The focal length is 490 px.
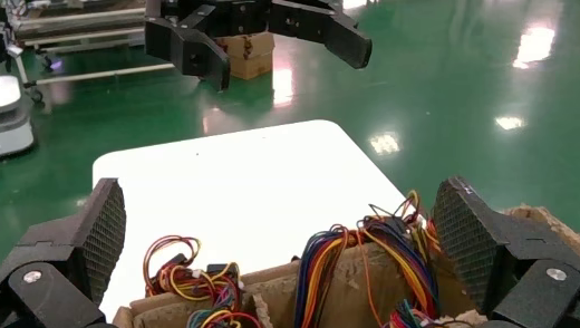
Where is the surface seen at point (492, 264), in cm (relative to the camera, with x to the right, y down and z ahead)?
(4.6, 2.3, 11.6)

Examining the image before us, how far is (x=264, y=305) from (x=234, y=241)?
1.343 ft

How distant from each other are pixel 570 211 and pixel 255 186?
137.2 centimetres

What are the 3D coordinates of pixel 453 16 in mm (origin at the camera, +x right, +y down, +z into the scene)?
(1166, -1064, 3615)

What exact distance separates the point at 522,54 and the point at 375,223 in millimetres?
2936

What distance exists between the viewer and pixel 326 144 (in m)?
1.059

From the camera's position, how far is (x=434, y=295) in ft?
1.390

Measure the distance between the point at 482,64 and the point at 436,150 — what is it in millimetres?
1016

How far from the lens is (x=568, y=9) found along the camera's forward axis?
3.676 meters

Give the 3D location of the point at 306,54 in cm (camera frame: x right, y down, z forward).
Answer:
(9.4, -68.5, 306.6)

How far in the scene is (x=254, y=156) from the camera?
100.9 cm

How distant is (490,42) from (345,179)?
2.597 meters

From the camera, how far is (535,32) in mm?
3290

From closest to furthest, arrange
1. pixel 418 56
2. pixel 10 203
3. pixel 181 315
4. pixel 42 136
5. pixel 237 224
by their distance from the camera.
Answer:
pixel 181 315, pixel 237 224, pixel 10 203, pixel 42 136, pixel 418 56

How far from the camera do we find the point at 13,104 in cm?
186.5

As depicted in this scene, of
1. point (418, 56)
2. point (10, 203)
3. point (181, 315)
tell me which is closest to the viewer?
point (181, 315)

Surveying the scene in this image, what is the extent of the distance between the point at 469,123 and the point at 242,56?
126.3 centimetres

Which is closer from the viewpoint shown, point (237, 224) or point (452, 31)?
point (237, 224)

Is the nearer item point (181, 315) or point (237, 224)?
point (181, 315)

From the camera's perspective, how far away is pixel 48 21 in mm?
2489

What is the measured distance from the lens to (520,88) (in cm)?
260.5

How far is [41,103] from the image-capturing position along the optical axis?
2544 mm

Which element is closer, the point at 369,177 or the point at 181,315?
the point at 181,315
